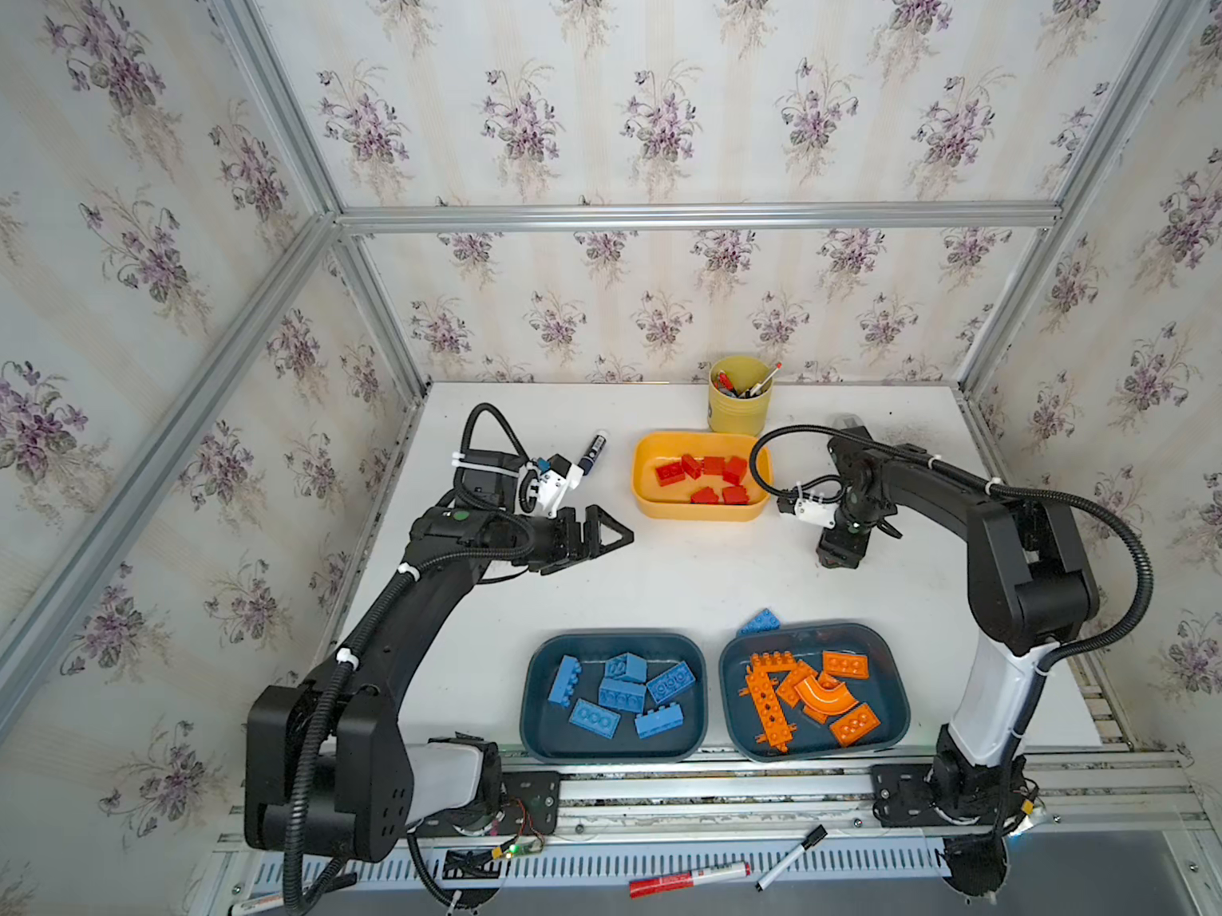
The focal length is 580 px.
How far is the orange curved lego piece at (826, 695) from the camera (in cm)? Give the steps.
Endpoints: (795, 687), (857, 703)
Real size: about 8.5 cm
Apparent size = sqrt((857 - 795)^2 + (703 - 687)^2) = 64 px
Distance from the camera = focal length * real size / apparent size = 580 * 8.5 / 64 = 77.0 cm
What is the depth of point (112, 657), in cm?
59.3
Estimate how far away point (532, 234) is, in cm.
103.0
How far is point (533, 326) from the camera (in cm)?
116.9
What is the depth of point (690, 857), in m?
0.707
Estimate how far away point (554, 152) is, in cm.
92.1
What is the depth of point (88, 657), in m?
0.572
